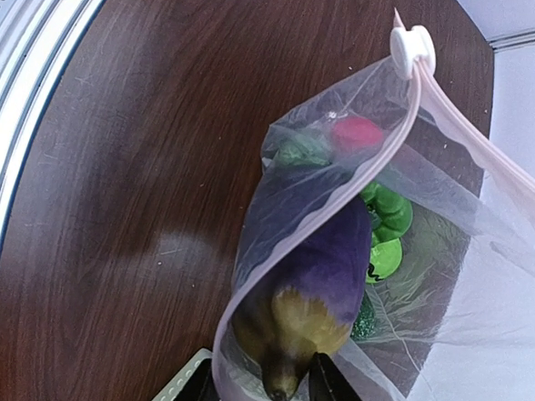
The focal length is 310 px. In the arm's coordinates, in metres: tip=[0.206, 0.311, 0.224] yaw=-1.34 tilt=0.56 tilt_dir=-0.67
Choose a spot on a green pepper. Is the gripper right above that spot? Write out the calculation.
Green pepper: at (391, 210)
Spot straight below the gripper: (264, 369)
Gap right in the image: about 0.123 m
Gap up in the image: about 0.041 m
Image right, in the arm's axes = (cos(yaw), sin(yaw)) = (cos(-1.34), sin(-1.34)) = (0.229, -0.973)
Image up, in the arm's axes = (-sin(yaw), cos(yaw)) = (0.973, 0.229)
Move = gap right * image right + gap up * image up = 0.123 * (0.229, -0.973) + 0.041 * (0.973, 0.229) = (0.068, -0.110) m
Target = tip + move = (0.206, 0.311) + (0.068, -0.110) = (0.274, 0.201) m
Distance to move = sqrt(0.068^2 + (-0.110)^2) = 0.129 m
Lined up (within 0.02 m)? 0.129 >= 0.02, so no
